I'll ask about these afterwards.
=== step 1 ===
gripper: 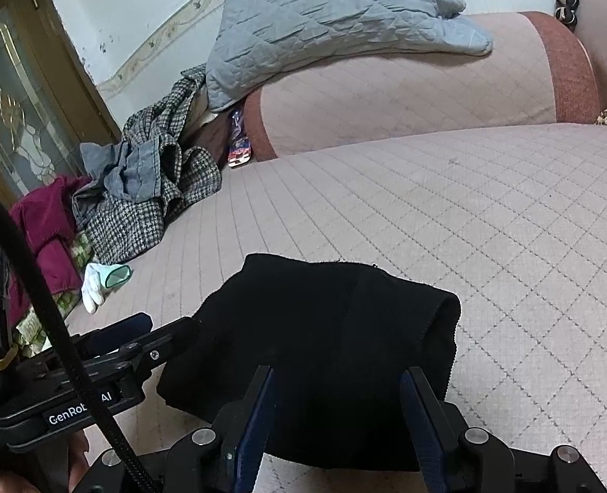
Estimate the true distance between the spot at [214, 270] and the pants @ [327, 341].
28.2 centimetres

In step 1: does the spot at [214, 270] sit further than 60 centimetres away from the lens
no

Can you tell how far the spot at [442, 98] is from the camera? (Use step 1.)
50.6 centimetres

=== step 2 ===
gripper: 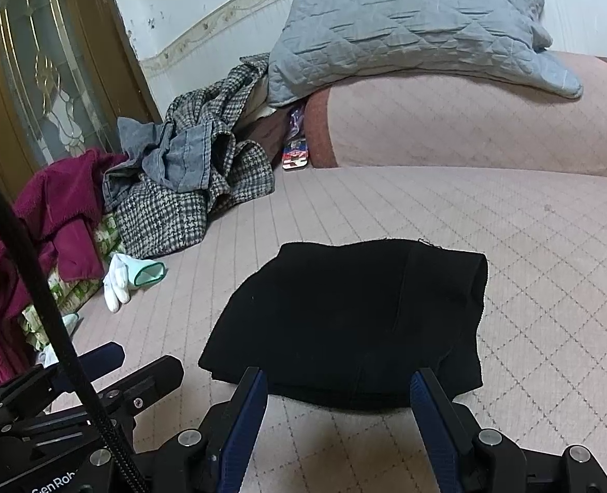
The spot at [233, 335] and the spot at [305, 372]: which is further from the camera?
the spot at [233, 335]

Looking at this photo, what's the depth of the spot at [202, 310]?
38.0 centimetres

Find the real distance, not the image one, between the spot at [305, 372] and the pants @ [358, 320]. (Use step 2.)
5.4 centimetres

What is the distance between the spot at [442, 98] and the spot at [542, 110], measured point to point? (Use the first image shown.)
19.1 centimetres

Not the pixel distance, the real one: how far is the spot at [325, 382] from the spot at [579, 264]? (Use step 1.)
23.1 centimetres

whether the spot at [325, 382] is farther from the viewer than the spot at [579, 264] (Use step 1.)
no

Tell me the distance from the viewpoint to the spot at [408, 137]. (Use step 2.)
57.7 centimetres

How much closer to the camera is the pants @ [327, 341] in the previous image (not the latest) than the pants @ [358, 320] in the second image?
4.3 centimetres

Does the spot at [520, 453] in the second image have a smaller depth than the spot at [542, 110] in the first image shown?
yes

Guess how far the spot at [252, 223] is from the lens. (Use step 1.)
48.7 centimetres

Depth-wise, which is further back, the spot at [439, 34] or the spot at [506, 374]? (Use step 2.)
the spot at [439, 34]

